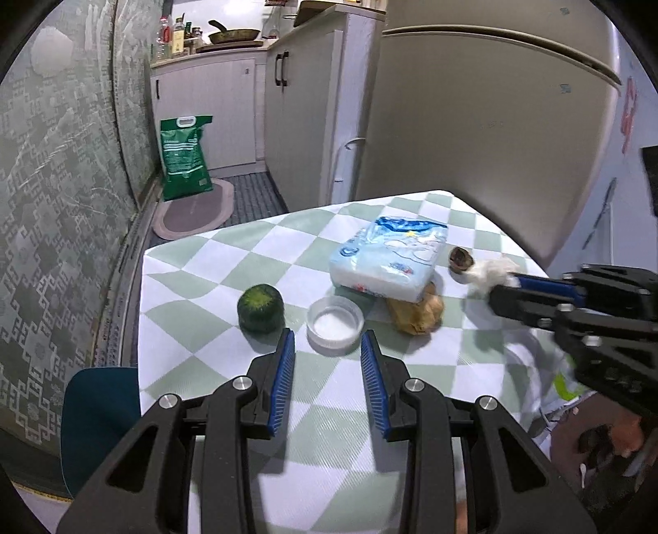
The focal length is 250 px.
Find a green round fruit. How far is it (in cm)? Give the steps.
Pixel: (260, 307)
Opposite edges: (257, 284), (264, 335)
Span in the image = √((264 − 257)² + (335 − 284)²) = 51 px
Physical span ≈ 2.7 cm
Depth = focal length × physical span ÷ span in the image = 250 × 2.7 ÷ 51 = 13.2 cm
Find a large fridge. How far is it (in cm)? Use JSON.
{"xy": [494, 114], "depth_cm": 19.1}
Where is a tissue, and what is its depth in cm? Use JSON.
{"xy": [490, 272], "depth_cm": 12.0}
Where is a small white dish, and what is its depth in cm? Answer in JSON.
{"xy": [335, 327], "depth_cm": 13.6}
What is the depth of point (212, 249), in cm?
16.1
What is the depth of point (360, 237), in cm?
15.8
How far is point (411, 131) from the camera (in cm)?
33.2
